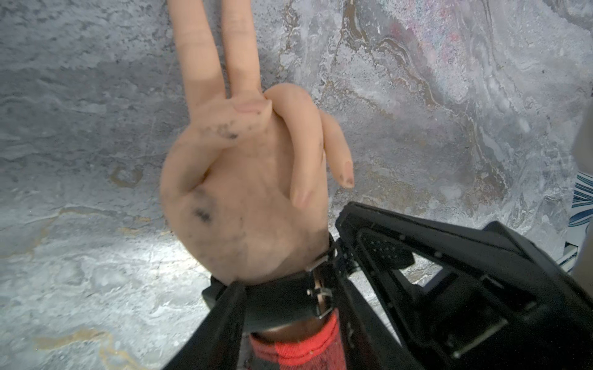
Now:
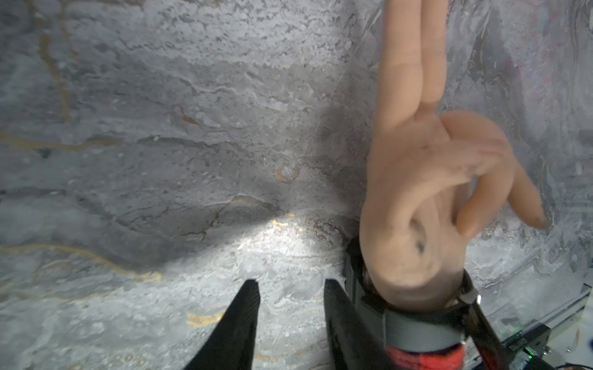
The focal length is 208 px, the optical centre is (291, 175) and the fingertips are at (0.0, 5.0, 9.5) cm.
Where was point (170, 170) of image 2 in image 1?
out of view
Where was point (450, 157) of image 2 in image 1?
[202, 120]
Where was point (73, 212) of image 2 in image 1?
out of view
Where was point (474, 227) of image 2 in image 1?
[296, 194]
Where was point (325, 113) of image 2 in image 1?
[161, 108]
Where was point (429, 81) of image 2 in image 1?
[232, 59]
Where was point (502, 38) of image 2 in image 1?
[380, 1]
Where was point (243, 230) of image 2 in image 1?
[84, 242]
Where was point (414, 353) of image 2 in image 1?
[268, 342]
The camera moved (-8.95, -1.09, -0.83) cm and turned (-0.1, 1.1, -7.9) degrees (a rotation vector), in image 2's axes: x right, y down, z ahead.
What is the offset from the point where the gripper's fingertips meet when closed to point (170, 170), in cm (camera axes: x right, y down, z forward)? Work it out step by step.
Match in image 1: out of view, so can't triangulate
Depth by eye ≈ 9.8 cm
Right of the camera = (x − centre x) × depth ÷ focal length = (170 − 291) × 9.8 ÷ 208 = -5.7 cm
Down from the camera = (y − centre y) × depth ÷ focal length = (170 − 175) × 9.8 ÷ 208 = -0.2 cm
From the fingertips = (right, down, depth) − fingertips = (-5.7, -0.2, 9.8) − (0.0, 5.0, 9.5) = (-5.7, -5.2, 0.3) cm
Would the fingertips close on that exact spot? no
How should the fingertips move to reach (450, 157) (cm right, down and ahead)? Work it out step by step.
Match in image 1: (202, 120)
Lens distortion: small
Without the rotation = (202, 120) rotated by (0.1, -1.1, 7.9) degrees = (206, 107)
Parallax in x = 206 − 450 = -244 px
Pixels from centre = 206 − 291 = -85 px
Depth = (focal length × move right − pixels from centre × move ahead) ÷ parallax = (208 × (-8.95) − (-85) × (-0.83)) ÷ (-244) = (-1861.6 − 70.55) ÷ (-244) = -1932.15 ÷ (-244) = 7.9 cm
Right of the camera = (x − centre x) × depth ÷ focal length = (450 − 291) × 7.9 ÷ 208 = 6.0 cm
Down from the camera = (y − centre y) × depth ÷ focal length = (157 − 175) × 7.9 ÷ 208 = -0.7 cm
From the fingertips = (right, down, depth) − fingertips = (6.0, -0.7, 7.9) − (0.0, 5.0, 9.5) = (6.0, -5.7, -1.6) cm
Would the fingertips close on that exact spot? no
